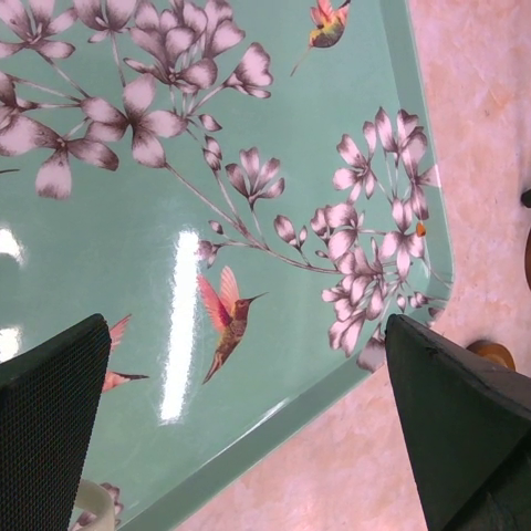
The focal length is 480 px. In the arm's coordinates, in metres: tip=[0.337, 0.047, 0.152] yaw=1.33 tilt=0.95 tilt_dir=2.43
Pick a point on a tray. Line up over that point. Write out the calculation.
Tray: pixel (267, 194)
Where the gripper would land: (118, 289)
Error right in the image ~ 0.097 m
Error up in the image ~ 0.056 m
Image right, in the arm's axes = (cos(yaw), sin(yaw)) = (cos(1.33), sin(1.33)) = (0.238, 0.971)
Image up, in the arm's axes = (-sin(yaw), cos(yaw)) = (-0.971, 0.238)
Move = error right * image right + error up * image up = 0.097 * (0.238, 0.971) + 0.056 * (-0.971, 0.238) = (-0.031, 0.108) m
Target = tip + move = (0.337, 0.047) + (-0.031, 0.108) = (0.306, 0.155) m
Length of the move = sqrt((-0.031)**2 + 0.108**2) = 0.112 m
Lined up before moving (within 0.02 m)? 0.112 >= 0.02, so no
